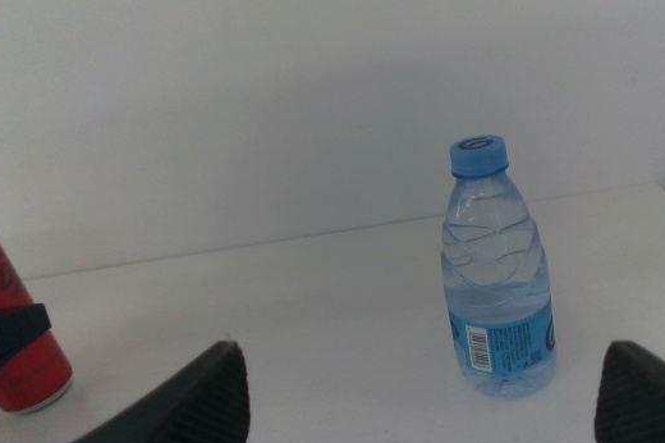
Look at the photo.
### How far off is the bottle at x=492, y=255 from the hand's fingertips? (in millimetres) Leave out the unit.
217

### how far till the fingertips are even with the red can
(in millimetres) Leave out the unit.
282

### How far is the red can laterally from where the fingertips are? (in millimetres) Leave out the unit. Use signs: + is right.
-288

